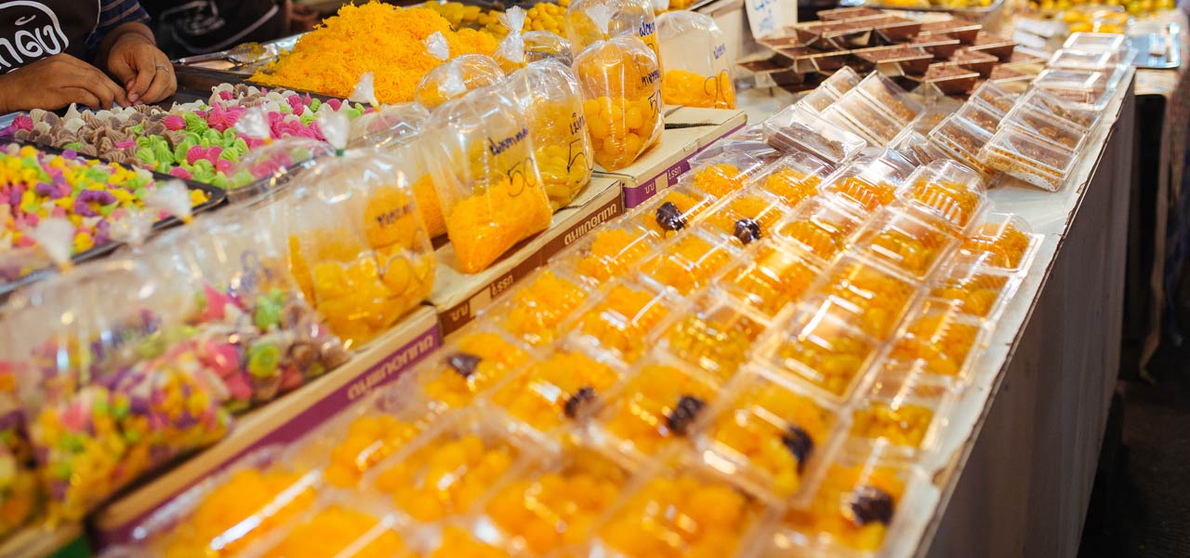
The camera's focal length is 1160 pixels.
Q1. From where the camera stands, is the sealed plastic bag at (358, 238) or the surface at (91, 479) closer?
A1. surface at (91, 479)

Q2. How far off is the clear plastic container at (769, 433) from whoever took this picture in cm?
A2. 82.5

Q3. At what distance from the camera does the surface at (482, 108) appear in cm?
A3. 108.9

Q4. What's the range from the camera to the surface at (133, 399) in cm?
A4. 76.6

Q5. please estimate depth for the surface at (247, 429)
In cm, please.
A5. 83.1

Q6. Could you work out the distance between the sealed plastic bag at (358, 238) and the surface at (91, 479) in cm?
A6. 30.0

